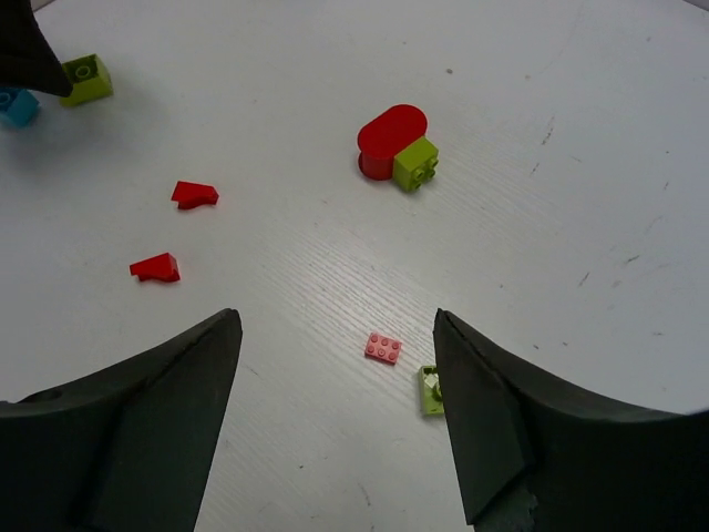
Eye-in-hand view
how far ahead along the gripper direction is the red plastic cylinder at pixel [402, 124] Roughly 23.8 cm.
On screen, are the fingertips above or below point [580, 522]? Above.
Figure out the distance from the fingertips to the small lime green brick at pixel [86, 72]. Roughly 41.6 cm.
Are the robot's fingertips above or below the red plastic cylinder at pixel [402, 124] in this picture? Below.
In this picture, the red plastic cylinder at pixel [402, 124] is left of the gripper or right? Right.
